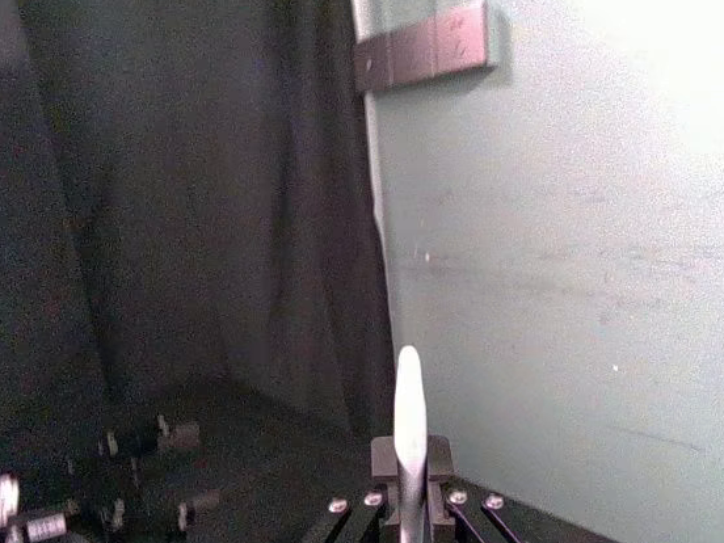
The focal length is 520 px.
how far away is the spot at (346, 273) from the camera in this shot
Around 0.958m.

What depth would a depth sensor at the camera report for the spot at (523, 15)?
Around 0.711m.

What's nearer the camera in this picture, the spot at (161, 66) or the spot at (276, 283)?
The spot at (161, 66).

which is nearer, the spot at (417, 118) or the spot at (163, 520)
The spot at (163, 520).

From this vantage point, how far off is the spot at (487, 218)?
Around 0.816m.

Give me the direct distance from the spot at (417, 118) to the spot at (161, 66).
Around 0.413m.

Estimate the distance that separates the spot at (523, 15) and the spot at (276, 283).
Around 0.587m.

